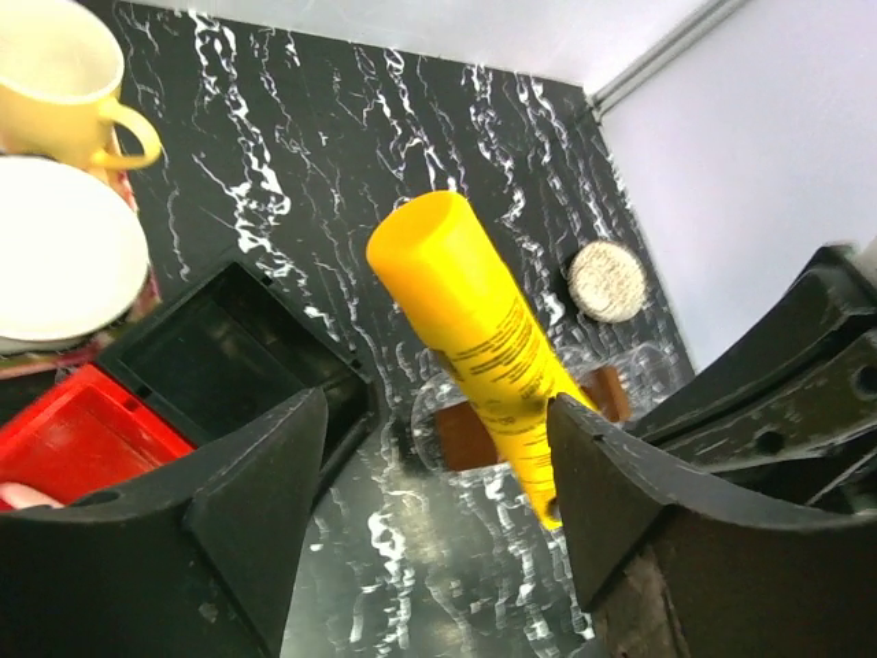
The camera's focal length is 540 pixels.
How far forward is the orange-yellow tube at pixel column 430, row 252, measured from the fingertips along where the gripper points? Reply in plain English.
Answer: Measured along the approach axis, the fingertips are short of the orange-yellow tube at pixel column 430, row 252 by 10 mm.
